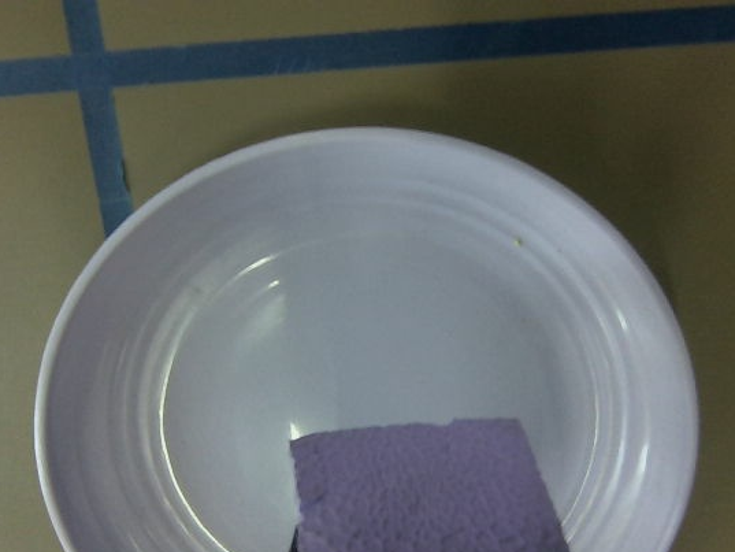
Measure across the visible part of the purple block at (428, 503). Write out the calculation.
Physical span ~ 5.4 cm
Edges: (302, 518), (547, 490)
Span in the image = sqrt((547 - 302)**2 + (518 - 490)**2) = 247 px
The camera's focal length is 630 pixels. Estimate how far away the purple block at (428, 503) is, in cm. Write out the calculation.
Distance from the camera = focal length * physical span / span in the image = 630 * 5.4 / 247 = 13.8 cm
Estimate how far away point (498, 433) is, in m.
0.16
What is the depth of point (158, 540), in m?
0.22
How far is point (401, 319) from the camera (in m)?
0.20
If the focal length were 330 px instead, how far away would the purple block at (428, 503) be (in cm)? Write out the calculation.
Distance from the camera = focal length * physical span / span in the image = 330 * 5.4 / 247 = 7.2 cm
